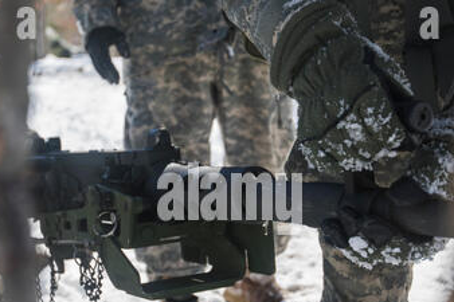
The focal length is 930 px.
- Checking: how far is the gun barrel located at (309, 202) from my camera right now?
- 5.4 feet
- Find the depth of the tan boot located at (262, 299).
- 9.9 feet
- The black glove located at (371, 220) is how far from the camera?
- 5.1 feet
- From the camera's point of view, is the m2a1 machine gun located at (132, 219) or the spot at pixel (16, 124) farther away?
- The m2a1 machine gun located at (132, 219)
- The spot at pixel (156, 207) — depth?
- 6.0 feet
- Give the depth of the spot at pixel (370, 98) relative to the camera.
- 5.1 feet
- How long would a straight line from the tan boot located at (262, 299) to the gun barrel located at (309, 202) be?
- 4.6 feet
